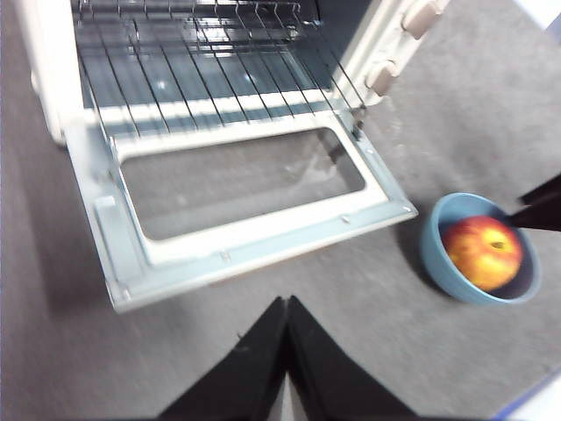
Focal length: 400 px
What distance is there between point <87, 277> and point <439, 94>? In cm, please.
55.3
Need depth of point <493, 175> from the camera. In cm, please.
55.9
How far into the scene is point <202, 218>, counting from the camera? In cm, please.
37.5
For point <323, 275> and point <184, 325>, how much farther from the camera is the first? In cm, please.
6.5
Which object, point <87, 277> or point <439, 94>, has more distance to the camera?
point <439, 94>
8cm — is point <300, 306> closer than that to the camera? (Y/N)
N
